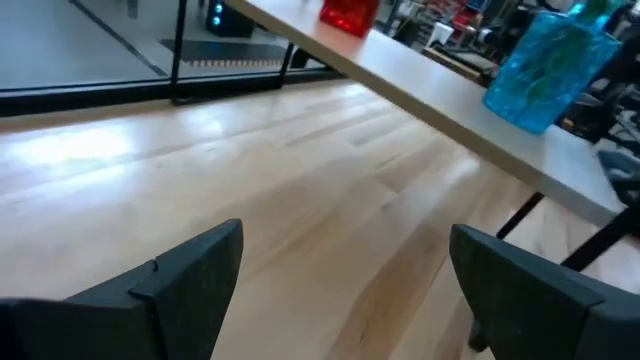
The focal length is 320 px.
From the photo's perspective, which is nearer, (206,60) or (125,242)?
(125,242)

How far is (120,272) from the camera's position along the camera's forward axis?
0.661 feet

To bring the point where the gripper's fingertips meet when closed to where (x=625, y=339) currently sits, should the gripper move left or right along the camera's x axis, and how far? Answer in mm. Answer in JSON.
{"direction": "right", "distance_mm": 39}

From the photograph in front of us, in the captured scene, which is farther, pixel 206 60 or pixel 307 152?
pixel 206 60

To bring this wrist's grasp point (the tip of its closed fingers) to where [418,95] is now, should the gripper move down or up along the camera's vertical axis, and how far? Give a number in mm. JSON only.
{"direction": "up", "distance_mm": 84}

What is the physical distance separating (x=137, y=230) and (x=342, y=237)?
0.166 meters

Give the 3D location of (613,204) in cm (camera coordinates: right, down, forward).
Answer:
(18.2, 1.4, 20.0)

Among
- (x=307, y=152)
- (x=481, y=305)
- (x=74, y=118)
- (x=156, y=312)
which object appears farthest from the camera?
(x=307, y=152)

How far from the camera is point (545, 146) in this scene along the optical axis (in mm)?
257

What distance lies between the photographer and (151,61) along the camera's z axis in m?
2.356

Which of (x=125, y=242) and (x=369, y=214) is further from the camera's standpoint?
(x=369, y=214)

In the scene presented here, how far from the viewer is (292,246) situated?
0.268m

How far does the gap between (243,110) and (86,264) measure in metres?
0.270

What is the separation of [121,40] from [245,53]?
3.400ft

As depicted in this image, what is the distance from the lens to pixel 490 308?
8.6 cm

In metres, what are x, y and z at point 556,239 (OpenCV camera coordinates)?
(0.321, 0.078, 0.439)

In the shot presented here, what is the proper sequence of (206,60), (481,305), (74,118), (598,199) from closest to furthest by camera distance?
1. (481,305)
2. (598,199)
3. (74,118)
4. (206,60)

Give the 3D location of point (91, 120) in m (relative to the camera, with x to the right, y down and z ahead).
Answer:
(-0.220, -0.059, 0.305)

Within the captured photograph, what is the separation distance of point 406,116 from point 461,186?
212 mm

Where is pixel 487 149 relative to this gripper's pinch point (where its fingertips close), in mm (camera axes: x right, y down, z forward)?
(101, -41, 107)

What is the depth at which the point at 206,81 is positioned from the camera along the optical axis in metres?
0.411

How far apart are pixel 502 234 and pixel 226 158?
1.100 ft

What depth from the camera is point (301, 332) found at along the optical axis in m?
0.212

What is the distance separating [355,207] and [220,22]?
3206 millimetres

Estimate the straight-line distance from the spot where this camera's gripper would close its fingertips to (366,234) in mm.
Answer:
208

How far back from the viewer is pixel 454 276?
306 mm

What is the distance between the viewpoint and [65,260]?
0.195m
